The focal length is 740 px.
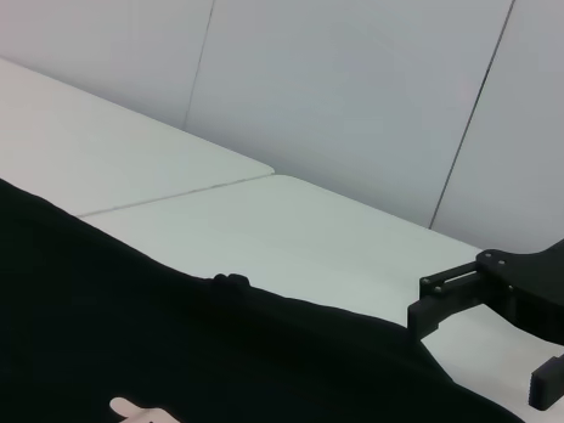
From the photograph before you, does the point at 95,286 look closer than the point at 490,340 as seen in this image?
Yes

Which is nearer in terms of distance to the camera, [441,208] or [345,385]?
[345,385]

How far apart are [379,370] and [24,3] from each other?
33.45 inches

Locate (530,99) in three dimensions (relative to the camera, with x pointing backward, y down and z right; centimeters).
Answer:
(-85.7, -12.8, 28.2)

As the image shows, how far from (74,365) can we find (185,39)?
69.4 centimetres

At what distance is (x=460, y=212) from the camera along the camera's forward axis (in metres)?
0.910

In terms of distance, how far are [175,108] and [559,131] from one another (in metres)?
0.504

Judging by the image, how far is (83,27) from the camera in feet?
3.478

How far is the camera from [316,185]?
0.977m

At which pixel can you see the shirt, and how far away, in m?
[122,378], 0.401 m

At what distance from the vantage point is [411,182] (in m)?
0.927

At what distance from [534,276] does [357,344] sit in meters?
0.126

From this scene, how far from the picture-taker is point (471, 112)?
88.3 cm

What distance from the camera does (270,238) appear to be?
702mm

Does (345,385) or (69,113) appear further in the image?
(69,113)

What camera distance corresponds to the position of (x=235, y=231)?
69.2 centimetres

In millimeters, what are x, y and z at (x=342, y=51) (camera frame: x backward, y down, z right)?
(-934, -201, 75)

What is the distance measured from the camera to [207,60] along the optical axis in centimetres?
100.9
